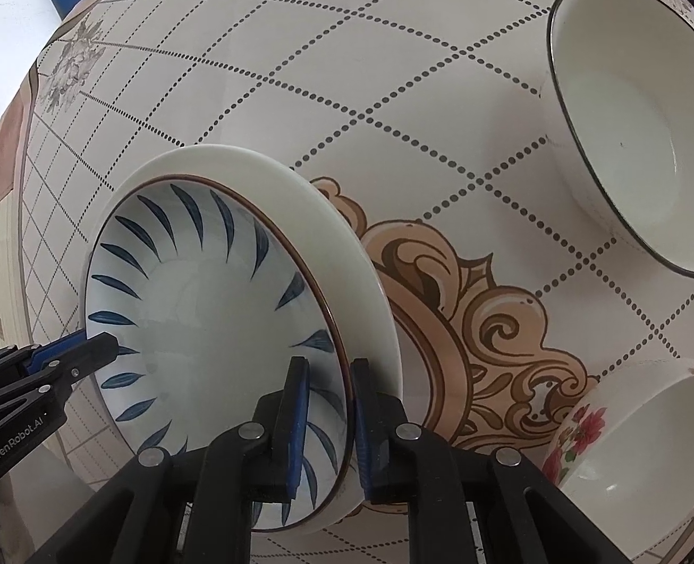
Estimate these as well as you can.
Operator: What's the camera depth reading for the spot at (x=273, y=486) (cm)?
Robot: 6.1cm
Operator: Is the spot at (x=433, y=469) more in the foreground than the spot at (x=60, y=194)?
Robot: Yes
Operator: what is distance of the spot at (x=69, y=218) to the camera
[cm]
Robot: 22.4cm
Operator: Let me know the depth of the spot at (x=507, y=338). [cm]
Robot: 13.7cm
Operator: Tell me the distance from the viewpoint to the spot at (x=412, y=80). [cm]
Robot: 13.3cm
